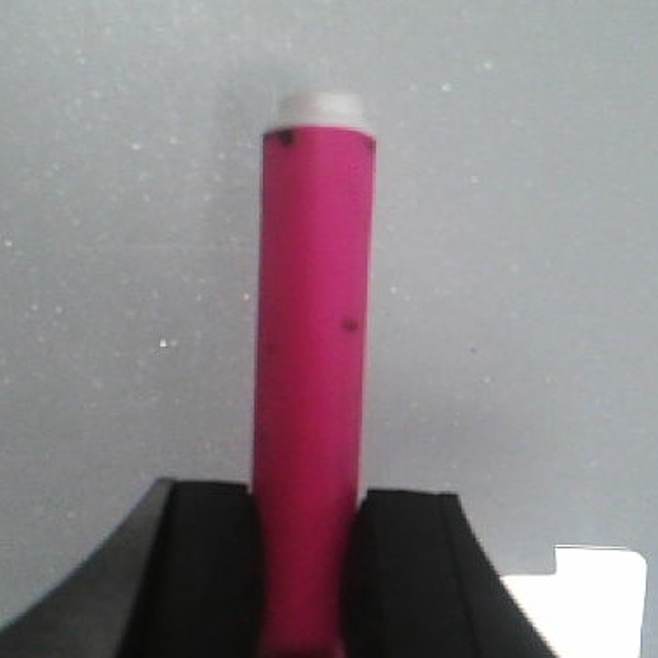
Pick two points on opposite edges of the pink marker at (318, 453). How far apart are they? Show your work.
Real size ≈ 1.4 cm
Edge pixels: (255, 451), (358, 455)
Size in the image = √((358 − 255)² + (455 − 451)²) = 103 px
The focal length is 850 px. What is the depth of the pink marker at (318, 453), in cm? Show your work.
Depth = focal length × real size ÷ size in the image = 850 × 1.4 ÷ 103 = 11.6 cm
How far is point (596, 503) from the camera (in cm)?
13.3
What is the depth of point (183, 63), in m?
0.121
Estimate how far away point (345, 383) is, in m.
0.112
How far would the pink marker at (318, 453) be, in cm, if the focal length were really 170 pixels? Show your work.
Depth = focal length × real size ÷ size in the image = 170 × 1.4 ÷ 103 = 2.3 cm
